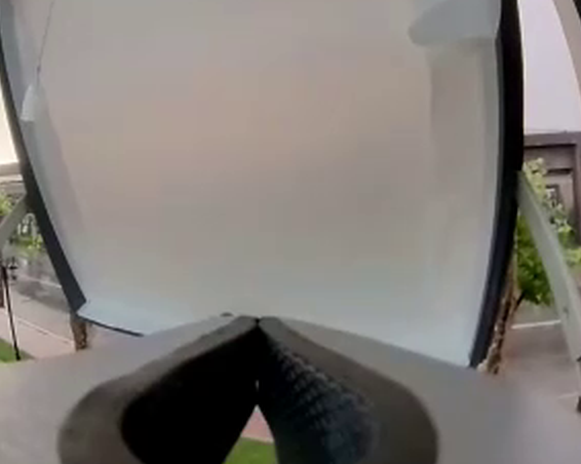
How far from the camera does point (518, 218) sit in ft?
1.111

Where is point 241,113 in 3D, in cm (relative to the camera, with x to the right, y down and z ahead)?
(-6.4, -15.5, 38.4)

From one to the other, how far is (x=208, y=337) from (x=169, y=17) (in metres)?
0.430

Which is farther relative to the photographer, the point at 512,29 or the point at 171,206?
the point at 171,206

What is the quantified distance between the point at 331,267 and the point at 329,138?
0.609ft

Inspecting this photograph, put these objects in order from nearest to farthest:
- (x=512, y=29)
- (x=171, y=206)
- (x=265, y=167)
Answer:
(x=512, y=29)
(x=265, y=167)
(x=171, y=206)

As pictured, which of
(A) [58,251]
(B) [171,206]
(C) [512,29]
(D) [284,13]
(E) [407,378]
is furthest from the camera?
(A) [58,251]

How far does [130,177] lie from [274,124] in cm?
26.9

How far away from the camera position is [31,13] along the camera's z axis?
36.6cm

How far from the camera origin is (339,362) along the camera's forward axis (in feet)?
0.297

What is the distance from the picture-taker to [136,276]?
56.6cm

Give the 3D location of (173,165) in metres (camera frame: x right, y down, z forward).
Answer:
(-0.178, -0.098, 0.442)

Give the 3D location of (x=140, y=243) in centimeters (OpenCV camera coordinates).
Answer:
(-26.8, 2.8, 52.8)

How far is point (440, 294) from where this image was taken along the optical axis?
16.90 inches

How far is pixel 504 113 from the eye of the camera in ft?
0.953

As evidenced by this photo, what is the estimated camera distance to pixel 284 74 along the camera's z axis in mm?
349

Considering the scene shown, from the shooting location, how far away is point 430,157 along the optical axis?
35.4 centimetres

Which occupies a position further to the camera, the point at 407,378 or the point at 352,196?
the point at 352,196

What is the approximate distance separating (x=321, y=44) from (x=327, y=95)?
0.063 metres

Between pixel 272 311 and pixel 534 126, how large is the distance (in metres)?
0.452

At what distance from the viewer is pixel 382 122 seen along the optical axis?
0.349 m

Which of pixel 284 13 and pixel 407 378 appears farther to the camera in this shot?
pixel 284 13

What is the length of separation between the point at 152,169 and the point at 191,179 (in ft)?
0.239
